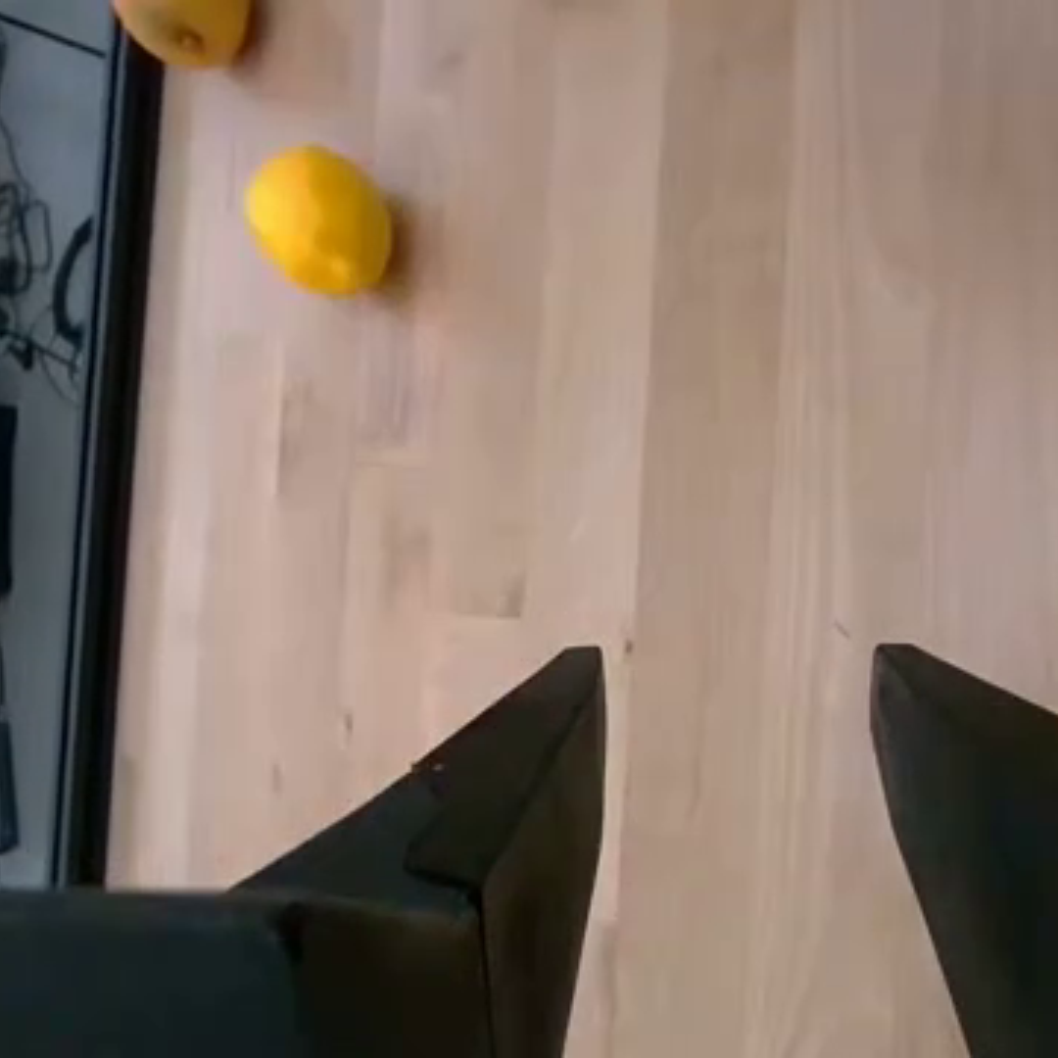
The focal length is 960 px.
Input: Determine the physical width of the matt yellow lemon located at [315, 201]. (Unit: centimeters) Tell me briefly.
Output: The matt yellow lemon located at [315, 201] has a width of 5.9 centimeters.
